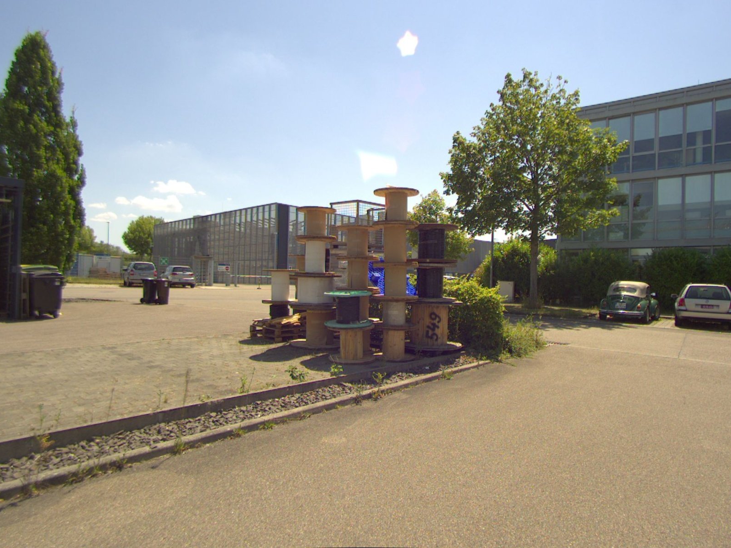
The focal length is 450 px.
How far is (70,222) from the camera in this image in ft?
54.4

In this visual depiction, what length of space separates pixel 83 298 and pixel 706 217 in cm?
2893

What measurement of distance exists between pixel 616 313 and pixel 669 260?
234 inches

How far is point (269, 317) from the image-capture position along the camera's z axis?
9166 millimetres

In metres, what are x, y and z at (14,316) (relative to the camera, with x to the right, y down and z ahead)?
(-9.15, 1.06, 11.73)

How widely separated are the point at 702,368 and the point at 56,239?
1891cm

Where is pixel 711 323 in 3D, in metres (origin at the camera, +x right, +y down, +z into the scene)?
(11.85, 1.63, 15.39)

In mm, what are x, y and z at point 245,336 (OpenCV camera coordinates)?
(-2510, 1261, 9359)

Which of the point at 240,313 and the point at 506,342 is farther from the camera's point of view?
the point at 240,313

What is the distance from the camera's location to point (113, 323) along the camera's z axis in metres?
10.9

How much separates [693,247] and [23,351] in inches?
994

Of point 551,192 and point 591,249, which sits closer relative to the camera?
point 551,192

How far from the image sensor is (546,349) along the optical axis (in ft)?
30.5

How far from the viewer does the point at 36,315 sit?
39.3 ft

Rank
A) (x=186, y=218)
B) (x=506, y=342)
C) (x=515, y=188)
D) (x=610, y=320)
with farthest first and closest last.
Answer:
(x=186, y=218) → (x=515, y=188) → (x=610, y=320) → (x=506, y=342)

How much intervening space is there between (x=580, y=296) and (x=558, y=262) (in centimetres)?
202

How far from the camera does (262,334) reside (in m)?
9.47

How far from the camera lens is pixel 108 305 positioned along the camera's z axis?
14591mm

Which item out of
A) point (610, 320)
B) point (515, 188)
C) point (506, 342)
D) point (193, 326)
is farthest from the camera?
point (515, 188)

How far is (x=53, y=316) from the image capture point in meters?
11.9

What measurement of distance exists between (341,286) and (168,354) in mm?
3060

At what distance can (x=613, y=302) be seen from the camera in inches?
647

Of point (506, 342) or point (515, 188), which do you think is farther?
point (515, 188)
